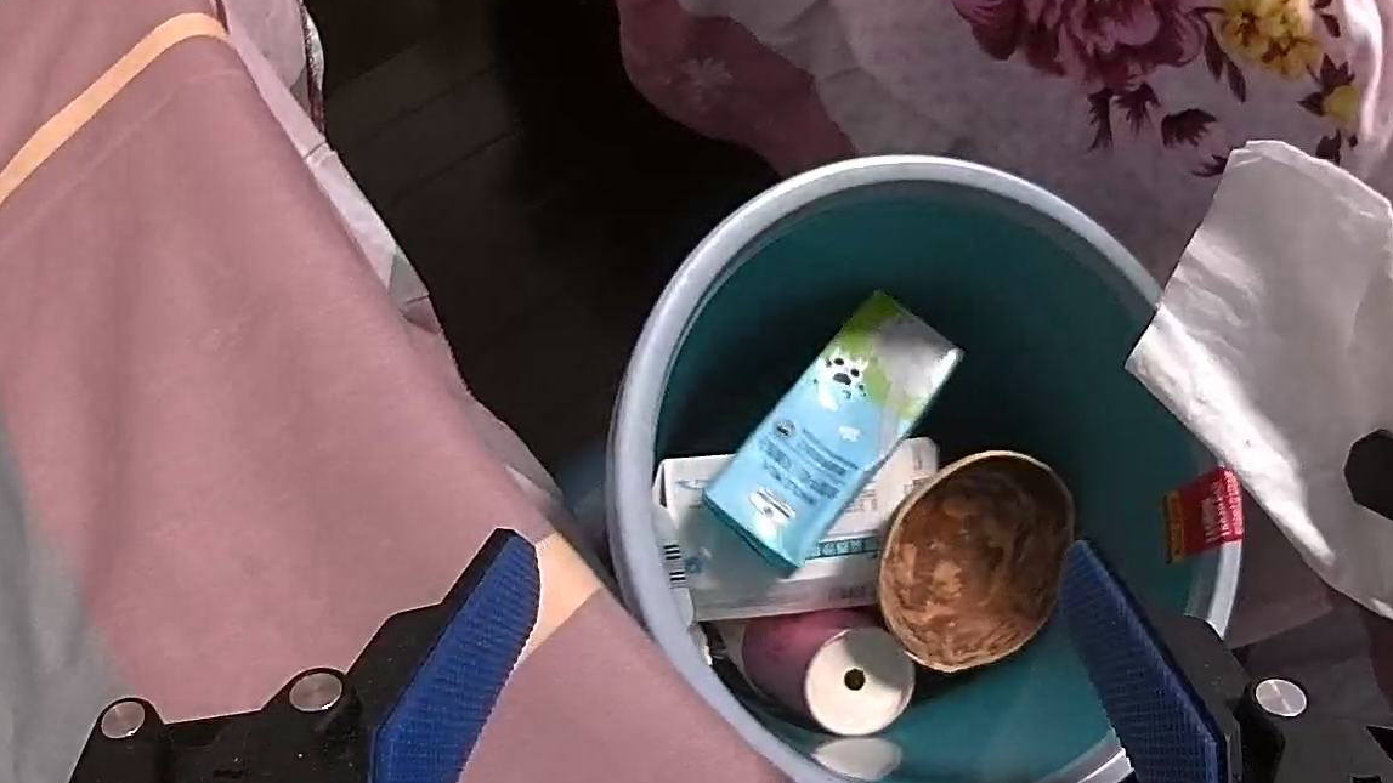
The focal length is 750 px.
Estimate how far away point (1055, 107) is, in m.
0.312
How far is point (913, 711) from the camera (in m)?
0.320
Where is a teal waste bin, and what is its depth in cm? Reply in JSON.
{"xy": [768, 251], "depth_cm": 25.6}
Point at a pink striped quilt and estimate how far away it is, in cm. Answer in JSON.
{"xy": [209, 349], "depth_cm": 13.6}
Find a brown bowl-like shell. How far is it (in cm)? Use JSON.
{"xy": [974, 561], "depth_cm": 34.6}
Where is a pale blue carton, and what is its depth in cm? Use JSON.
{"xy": [834, 427], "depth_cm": 30.2}
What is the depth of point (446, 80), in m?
0.767
